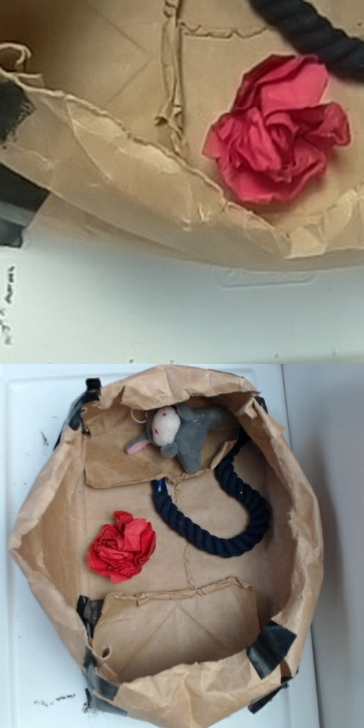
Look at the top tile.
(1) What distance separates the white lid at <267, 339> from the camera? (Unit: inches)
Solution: 10.4 in
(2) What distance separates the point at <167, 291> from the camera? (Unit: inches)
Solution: 10.7 in
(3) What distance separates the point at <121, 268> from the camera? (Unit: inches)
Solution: 10.8 in
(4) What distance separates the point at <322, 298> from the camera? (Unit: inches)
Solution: 10.6 in
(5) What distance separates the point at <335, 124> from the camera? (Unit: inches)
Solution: 10.3 in
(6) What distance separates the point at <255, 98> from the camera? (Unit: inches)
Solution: 10.3 in
